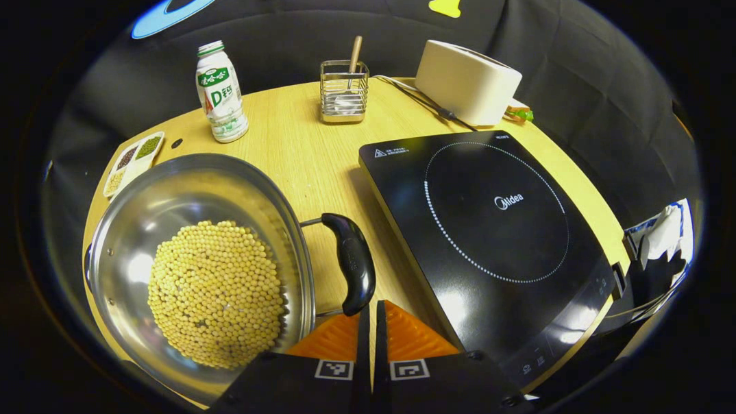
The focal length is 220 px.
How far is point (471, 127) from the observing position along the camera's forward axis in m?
0.327

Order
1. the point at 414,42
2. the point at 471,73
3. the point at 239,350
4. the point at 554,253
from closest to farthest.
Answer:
the point at 239,350
the point at 554,253
the point at 471,73
the point at 414,42

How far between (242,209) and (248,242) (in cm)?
3.9

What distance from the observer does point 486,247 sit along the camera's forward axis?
171mm

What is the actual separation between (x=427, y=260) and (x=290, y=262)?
0.385 feet

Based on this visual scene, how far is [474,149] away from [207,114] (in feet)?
1.299

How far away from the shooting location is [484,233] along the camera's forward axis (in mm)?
179

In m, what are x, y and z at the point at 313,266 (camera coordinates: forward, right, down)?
(0.206, -0.054, 0.068)

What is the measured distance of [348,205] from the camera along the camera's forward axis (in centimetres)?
24.7

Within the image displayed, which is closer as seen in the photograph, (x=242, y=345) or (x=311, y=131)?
(x=242, y=345)

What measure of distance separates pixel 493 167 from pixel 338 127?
24.3 cm

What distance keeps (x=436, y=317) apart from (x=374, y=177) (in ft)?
0.543

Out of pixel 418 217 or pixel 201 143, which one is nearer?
pixel 418 217

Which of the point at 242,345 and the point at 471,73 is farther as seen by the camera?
the point at 471,73

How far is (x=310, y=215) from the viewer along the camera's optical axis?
0.777ft

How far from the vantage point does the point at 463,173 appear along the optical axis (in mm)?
219

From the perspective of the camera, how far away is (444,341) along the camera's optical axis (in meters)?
0.080

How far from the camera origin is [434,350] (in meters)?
0.074

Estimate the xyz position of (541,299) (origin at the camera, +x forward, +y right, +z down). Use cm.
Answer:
(14.0, 16.3, 10.0)

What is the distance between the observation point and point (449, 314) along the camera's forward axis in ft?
0.452

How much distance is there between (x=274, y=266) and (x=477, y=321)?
0.618 feet

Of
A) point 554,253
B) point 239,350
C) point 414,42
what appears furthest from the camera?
point 414,42

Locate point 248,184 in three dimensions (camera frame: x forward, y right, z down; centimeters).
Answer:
(18.2, -11.2, -2.4)
